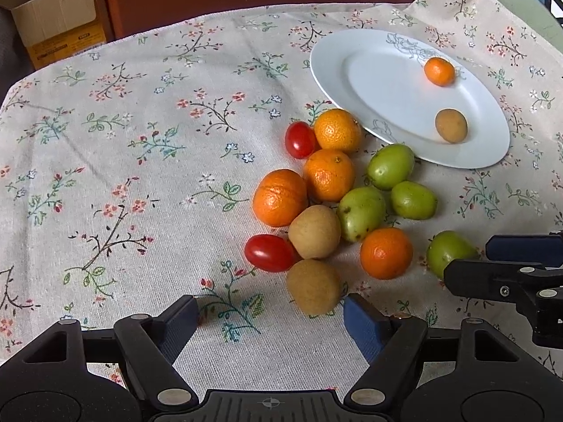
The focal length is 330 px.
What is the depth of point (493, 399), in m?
0.049
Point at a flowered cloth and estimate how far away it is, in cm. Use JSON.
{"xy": [130, 163], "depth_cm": 21.1}
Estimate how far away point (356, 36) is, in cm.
30.0
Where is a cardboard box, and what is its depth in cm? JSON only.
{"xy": [55, 22], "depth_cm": 31.8}
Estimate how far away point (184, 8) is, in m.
0.293
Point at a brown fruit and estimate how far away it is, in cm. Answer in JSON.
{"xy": [314, 286], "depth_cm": 15.4}
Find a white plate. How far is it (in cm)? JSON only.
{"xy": [387, 93], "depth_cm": 26.5}
